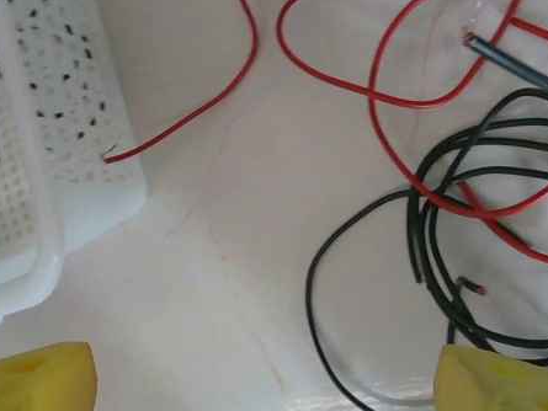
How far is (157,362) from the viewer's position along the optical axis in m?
0.321

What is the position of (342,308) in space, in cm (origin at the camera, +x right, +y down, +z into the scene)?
(3.6, 5.3, 25.3)

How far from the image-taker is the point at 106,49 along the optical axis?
0.294 meters

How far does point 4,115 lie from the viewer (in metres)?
0.356

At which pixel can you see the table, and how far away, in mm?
[237,305], 285 mm

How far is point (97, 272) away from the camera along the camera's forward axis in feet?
1.107

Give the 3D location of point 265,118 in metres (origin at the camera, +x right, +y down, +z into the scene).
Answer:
(-0.005, -0.047, 0.261)

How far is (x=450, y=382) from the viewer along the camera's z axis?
90mm

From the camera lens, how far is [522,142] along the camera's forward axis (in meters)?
0.203

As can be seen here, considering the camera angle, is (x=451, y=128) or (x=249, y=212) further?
(x=249, y=212)

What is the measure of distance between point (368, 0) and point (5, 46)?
6.45 inches

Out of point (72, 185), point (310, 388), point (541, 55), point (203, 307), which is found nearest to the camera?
point (541, 55)

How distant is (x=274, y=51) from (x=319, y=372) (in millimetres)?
174

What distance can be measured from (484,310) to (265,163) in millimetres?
130

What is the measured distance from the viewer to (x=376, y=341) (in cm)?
24.7

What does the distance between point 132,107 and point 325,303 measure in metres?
0.169

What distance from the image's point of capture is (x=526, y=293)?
212 mm

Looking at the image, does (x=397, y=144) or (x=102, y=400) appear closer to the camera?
(x=397, y=144)
